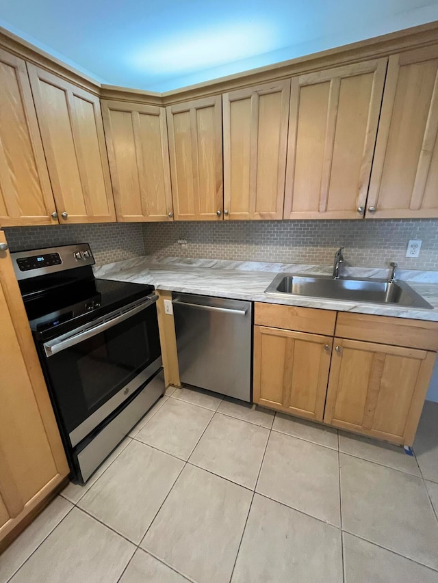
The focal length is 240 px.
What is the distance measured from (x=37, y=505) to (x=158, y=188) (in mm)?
1990

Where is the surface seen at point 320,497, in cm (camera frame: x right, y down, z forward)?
(52, 106, 123)

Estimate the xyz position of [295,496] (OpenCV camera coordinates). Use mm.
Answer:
(396, 1056, 1234)

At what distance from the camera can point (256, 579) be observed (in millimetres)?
954

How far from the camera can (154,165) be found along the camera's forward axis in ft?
5.88

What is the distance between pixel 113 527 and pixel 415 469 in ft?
5.29

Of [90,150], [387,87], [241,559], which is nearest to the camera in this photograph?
[241,559]

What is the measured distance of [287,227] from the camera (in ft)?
6.19

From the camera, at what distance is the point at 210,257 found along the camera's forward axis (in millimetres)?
2223

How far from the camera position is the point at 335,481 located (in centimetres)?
130

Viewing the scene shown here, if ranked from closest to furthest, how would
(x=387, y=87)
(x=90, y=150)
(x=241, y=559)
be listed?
(x=241, y=559) → (x=387, y=87) → (x=90, y=150)

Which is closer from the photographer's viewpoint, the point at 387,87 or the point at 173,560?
the point at 173,560

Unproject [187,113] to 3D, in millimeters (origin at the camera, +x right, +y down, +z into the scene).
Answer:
(-222, -1242, 1676)

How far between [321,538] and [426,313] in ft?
3.72

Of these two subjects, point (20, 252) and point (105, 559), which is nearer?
point (105, 559)

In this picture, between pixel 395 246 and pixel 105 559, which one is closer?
pixel 105 559

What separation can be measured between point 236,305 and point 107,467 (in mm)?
1215

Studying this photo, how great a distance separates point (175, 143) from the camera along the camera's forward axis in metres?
1.76

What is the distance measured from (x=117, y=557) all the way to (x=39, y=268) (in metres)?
1.51

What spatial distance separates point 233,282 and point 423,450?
1.54 meters

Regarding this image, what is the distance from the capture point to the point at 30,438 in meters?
1.07

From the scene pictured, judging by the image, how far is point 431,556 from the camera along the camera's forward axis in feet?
3.29

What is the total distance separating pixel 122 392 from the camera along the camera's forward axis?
148 centimetres
